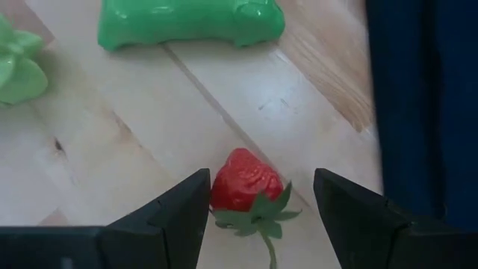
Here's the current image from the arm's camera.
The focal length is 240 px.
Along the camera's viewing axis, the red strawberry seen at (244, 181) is 10 centimeters out.
